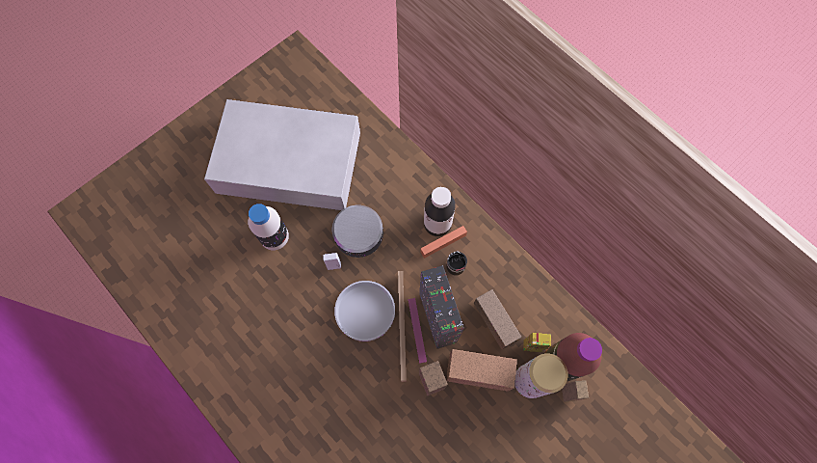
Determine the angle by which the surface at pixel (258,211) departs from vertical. 90 degrees
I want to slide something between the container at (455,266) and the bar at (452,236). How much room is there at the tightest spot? 2.2 centimeters
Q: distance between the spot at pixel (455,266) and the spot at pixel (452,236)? 5.1 centimeters
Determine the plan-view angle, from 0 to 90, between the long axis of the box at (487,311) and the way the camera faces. 29 degrees
